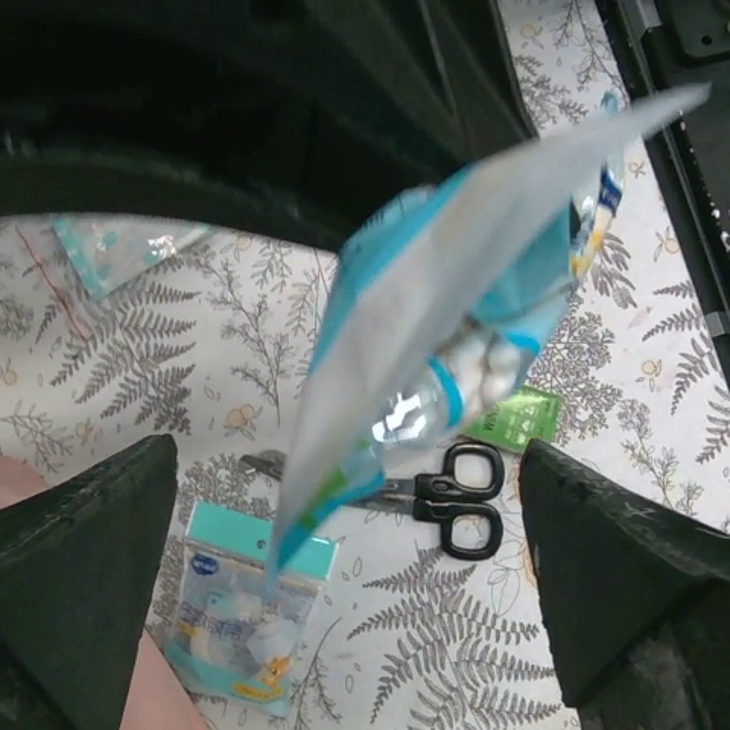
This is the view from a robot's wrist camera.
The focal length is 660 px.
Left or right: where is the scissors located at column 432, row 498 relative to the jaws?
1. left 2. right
2.

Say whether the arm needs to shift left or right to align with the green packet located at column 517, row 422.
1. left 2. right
2.

